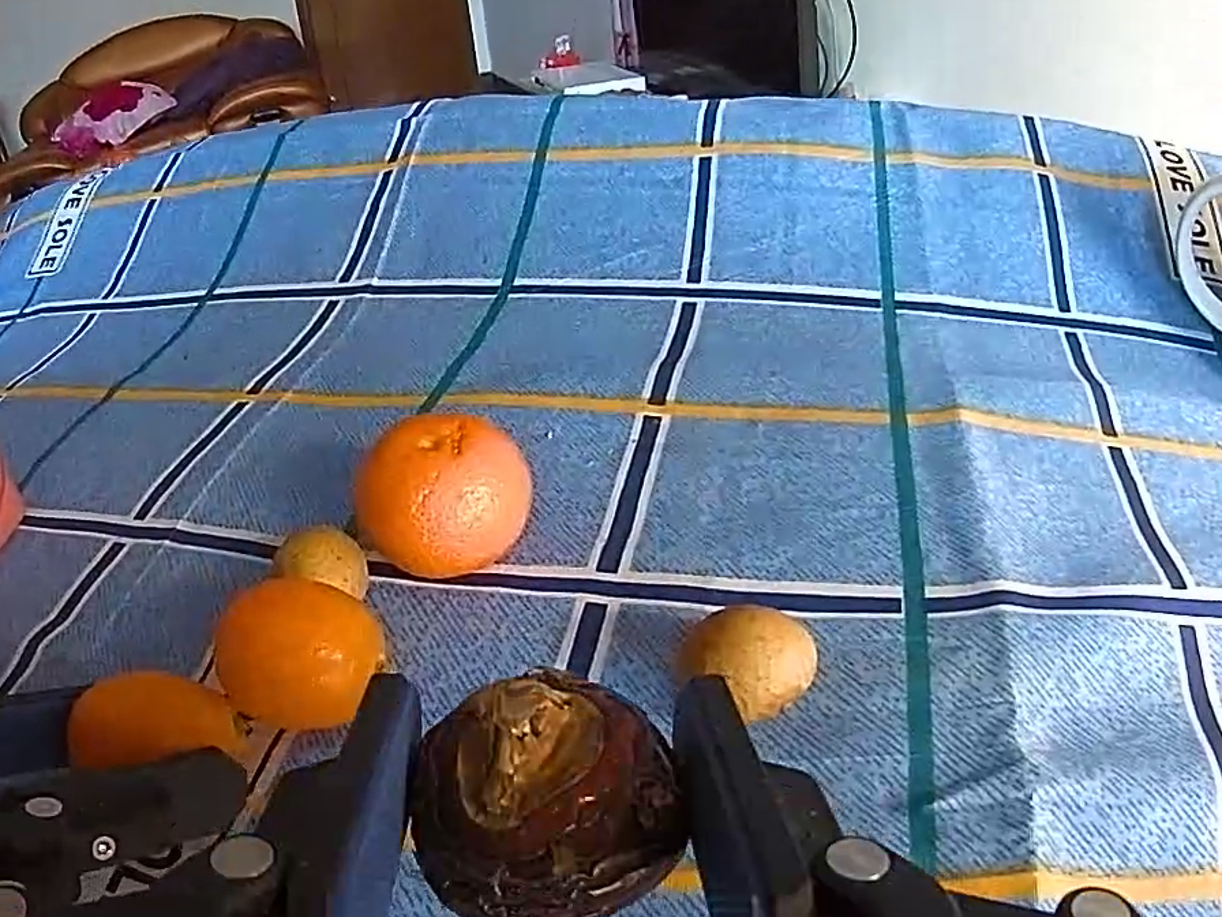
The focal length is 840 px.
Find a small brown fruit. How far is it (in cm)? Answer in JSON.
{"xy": [761, 652], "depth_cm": 16.1}
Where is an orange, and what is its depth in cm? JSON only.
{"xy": [443, 486], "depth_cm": 20.5}
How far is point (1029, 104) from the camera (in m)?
1.067
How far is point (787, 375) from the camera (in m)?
0.273
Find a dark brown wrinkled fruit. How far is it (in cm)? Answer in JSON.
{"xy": [548, 813], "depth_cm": 9.4}
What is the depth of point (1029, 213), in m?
0.299
